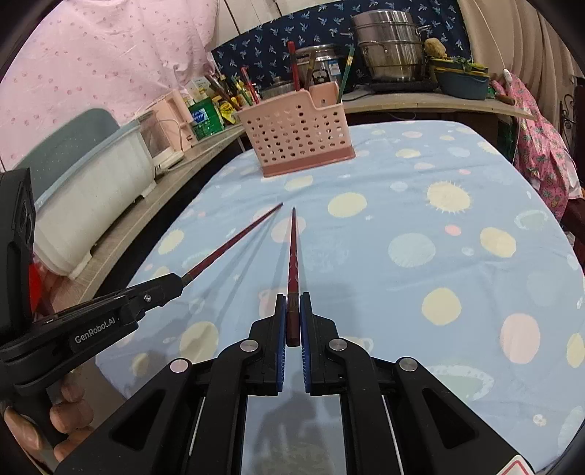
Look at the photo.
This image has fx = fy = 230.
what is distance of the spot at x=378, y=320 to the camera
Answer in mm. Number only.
168

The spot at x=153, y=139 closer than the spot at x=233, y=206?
no

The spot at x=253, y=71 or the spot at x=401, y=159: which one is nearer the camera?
spot at x=401, y=159

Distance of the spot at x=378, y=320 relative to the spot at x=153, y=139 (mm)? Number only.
871

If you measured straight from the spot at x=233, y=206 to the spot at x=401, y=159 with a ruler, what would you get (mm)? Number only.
303

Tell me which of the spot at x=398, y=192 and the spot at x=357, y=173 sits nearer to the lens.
spot at x=398, y=192

